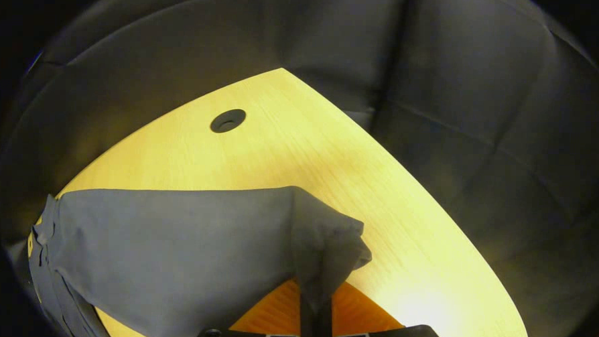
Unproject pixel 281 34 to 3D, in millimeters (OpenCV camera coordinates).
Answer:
(-37, -272, 314)

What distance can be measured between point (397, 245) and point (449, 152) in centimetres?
29.4

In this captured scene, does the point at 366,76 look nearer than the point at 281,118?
No

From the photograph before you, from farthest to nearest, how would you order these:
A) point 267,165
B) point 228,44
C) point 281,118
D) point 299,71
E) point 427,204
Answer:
1. point 299,71
2. point 228,44
3. point 281,118
4. point 267,165
5. point 427,204

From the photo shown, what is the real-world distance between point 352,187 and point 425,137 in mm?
275

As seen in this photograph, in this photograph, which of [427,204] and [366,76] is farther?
[366,76]

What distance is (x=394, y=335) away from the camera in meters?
0.05

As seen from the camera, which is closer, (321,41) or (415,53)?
(415,53)

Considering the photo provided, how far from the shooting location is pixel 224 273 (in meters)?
0.14

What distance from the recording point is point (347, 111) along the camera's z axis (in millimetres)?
457

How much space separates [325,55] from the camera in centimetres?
35.5

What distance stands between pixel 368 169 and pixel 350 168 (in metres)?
0.02

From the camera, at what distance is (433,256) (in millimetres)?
127

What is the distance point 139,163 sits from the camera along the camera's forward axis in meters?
0.25

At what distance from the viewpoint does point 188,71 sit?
0.30 meters

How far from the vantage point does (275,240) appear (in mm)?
156

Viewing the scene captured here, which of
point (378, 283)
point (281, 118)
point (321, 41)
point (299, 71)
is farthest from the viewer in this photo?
point (299, 71)

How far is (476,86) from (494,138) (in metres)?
0.10

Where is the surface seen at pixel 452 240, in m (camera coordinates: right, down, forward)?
(0.122, 0.063, 0.132)

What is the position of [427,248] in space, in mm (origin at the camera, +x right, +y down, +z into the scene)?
(97, 68, 132)

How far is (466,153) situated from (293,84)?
32.7 centimetres

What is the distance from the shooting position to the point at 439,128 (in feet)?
1.06

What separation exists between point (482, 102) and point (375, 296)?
349 millimetres
